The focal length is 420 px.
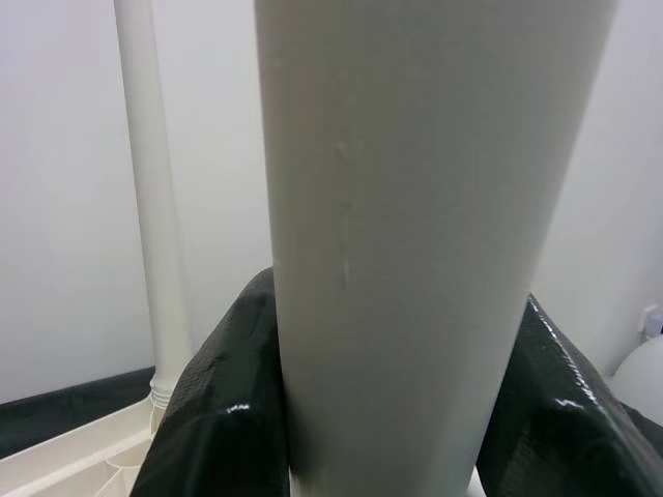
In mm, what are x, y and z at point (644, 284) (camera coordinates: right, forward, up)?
(648, 879, -80)

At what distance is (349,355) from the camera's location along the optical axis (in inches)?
2.17

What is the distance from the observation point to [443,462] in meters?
0.06

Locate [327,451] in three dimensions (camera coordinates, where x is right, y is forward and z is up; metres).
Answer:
(-0.001, 0.063, -0.031)

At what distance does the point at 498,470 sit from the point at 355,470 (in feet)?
0.07

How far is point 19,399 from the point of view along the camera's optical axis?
15.46 inches

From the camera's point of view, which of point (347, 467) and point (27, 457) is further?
point (27, 457)

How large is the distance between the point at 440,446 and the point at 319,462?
19 mm

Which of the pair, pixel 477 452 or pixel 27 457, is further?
pixel 27 457

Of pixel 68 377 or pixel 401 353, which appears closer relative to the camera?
pixel 401 353

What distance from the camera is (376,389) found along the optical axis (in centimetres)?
5.6

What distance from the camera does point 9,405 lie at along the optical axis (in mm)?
389

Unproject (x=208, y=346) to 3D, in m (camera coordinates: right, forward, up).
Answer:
(-0.020, 0.065, -0.015)

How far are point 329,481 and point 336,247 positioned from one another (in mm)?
39

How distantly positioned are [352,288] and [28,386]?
46.7 centimetres

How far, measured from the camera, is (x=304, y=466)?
0.07m

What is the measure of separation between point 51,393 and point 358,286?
47.0 cm

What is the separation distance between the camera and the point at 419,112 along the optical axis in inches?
1.96

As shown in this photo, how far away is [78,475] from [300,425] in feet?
1.23

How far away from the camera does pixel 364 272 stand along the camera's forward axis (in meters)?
0.05

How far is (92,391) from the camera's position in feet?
1.37
